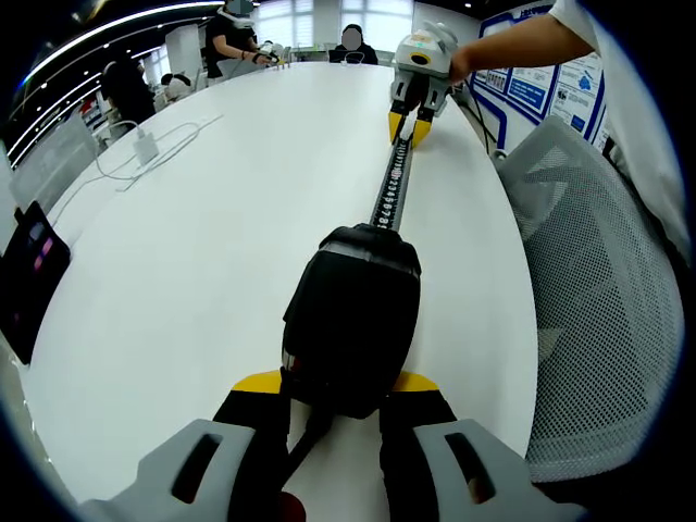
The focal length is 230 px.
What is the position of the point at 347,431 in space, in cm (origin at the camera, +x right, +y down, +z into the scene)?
(0.3, 9.8, 11.0)

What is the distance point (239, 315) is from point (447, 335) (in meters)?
0.149

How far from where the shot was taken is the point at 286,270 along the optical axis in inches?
6.83

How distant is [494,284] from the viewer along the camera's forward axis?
17.5cm

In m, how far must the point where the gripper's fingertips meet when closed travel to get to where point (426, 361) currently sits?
0.057

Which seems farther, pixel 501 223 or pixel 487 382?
pixel 501 223

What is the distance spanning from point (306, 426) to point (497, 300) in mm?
176

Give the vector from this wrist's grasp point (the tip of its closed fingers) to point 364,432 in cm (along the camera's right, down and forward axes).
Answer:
(1.0, 4.1, -0.6)

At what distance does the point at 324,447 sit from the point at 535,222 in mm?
346

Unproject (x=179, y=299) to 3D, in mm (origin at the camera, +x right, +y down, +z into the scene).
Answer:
(-132, 28, 152)

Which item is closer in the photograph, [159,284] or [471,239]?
[159,284]

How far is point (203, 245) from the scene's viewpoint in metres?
0.184

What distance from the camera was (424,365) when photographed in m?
0.135

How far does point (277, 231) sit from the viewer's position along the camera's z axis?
0.196 m

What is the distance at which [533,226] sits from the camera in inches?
9.15

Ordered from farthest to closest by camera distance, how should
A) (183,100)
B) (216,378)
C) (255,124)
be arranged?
1. (183,100)
2. (255,124)
3. (216,378)

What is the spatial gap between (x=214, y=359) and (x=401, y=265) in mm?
136

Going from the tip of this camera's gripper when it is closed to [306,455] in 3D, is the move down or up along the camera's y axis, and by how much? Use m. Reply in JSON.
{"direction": "down", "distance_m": 0.051}

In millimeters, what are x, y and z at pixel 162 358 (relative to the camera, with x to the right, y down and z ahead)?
(-135, 70, 123)

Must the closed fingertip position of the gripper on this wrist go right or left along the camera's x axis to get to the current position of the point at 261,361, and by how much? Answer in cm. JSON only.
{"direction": "left", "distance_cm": 5.6}

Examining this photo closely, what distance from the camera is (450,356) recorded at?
0.139 meters

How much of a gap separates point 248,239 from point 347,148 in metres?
0.192

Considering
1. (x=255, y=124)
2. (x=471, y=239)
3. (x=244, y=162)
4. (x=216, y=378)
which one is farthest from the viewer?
(x=255, y=124)

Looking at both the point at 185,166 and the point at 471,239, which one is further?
the point at 185,166

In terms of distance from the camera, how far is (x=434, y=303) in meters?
0.163

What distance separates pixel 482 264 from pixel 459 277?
3.4 centimetres

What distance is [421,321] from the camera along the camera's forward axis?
0.154 meters
